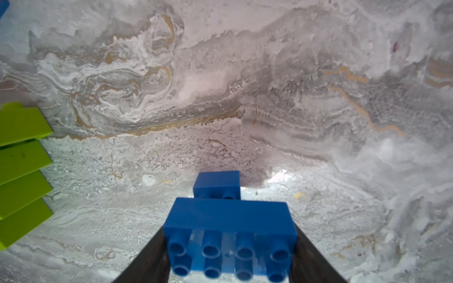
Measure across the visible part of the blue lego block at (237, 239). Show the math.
Real size ≈ 6.3 cm
Edges: (165, 235), (295, 243)
Size in pixels = √((295 − 165)² + (243 − 235)²) = 130 px
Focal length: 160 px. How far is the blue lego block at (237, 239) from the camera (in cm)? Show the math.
Distance = focal length × real size / size in pixels = 160 × 6.3 / 130 = 7.8 cm
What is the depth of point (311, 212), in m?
0.129
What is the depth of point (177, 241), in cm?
7.5
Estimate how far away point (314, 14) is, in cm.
9.2
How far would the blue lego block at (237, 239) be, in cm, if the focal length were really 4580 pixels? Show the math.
Distance = focal length × real size / size in pixels = 4580 × 6.3 / 130 = 222.0 cm
